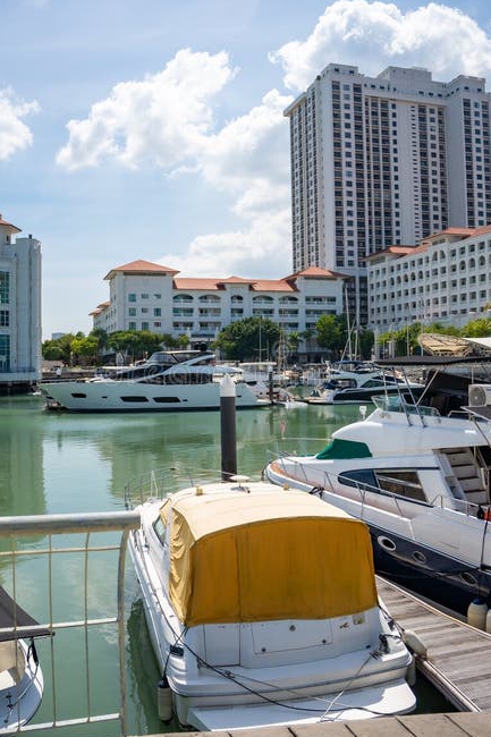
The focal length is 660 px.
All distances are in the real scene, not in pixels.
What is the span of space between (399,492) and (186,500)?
5.34 m

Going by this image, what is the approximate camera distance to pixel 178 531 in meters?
7.86

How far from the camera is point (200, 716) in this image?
6455mm

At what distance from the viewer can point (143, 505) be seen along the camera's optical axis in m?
13.0

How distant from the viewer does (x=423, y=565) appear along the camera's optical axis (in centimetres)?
1087

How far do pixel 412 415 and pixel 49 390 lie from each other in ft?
161

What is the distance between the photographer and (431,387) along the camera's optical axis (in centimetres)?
1301

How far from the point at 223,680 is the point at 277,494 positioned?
2.22 meters

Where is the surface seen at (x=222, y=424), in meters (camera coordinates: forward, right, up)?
(19.35, -0.67, -1.66)

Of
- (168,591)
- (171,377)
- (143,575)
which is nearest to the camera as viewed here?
(168,591)

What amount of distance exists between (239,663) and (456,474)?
6.34 m

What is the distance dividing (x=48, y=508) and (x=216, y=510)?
14.2m

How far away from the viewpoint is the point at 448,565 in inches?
409

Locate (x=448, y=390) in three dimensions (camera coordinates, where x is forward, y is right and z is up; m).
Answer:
(13.05, 3.96, -0.44)

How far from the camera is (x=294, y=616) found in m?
6.91

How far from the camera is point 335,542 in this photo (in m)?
7.12

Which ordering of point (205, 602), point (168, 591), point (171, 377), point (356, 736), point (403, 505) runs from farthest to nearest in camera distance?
point (171, 377) → point (403, 505) → point (168, 591) → point (205, 602) → point (356, 736)

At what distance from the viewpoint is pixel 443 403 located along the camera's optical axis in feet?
42.7

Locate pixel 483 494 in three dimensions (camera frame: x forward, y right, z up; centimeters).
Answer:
(1159, 411, -220)

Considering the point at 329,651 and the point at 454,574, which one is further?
the point at 454,574

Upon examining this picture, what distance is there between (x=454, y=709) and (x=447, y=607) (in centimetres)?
326

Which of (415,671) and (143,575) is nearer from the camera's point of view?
(415,671)
